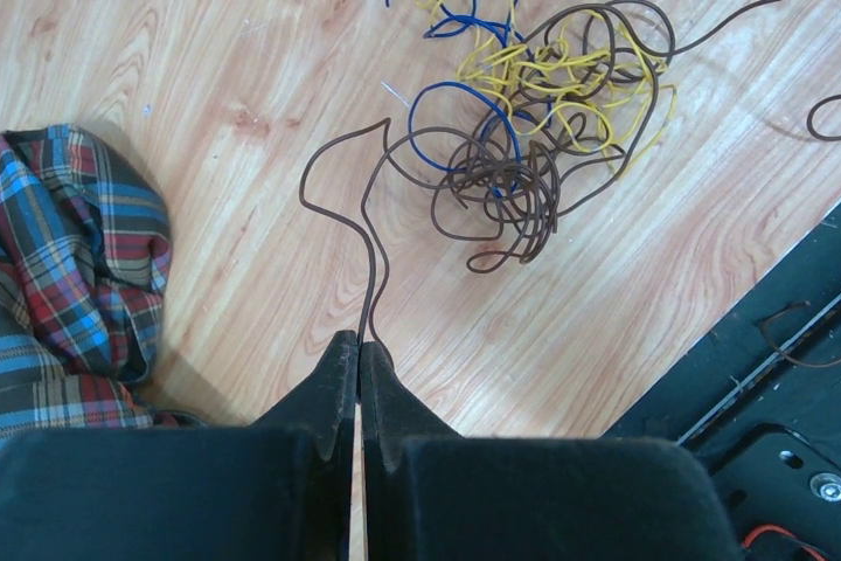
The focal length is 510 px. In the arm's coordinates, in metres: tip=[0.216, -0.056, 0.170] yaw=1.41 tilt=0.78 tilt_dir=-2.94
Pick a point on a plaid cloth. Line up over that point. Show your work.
Plaid cloth: at (11, 292)
Going straight down, the gripper lands at: (453, 280)
Gap right in the picture ≈ -0.255 m
Gap up in the picture ≈ -0.013 m
Picture right, in the arm's axes = (cos(yaw), sin(yaw)) = (cos(1.41), sin(1.41)) = (0.160, 0.987)
Picture up, in the arm's axes = (-sin(yaw), cos(yaw)) = (-0.987, 0.160)
Move = gap right × picture right + gap up × picture up = -0.255 × (0.160, 0.987) + (-0.013) × (-0.987, 0.160) = (-0.028, -0.254) m
New position = tip + move = (0.216, -0.056) + (-0.028, -0.254) = (0.188, -0.310) m
Distance to move = √((-0.028)² + (-0.254)²) = 0.256 m
Lined up to begin with (within 0.02 m)? 0.256 ≥ 0.02, so no
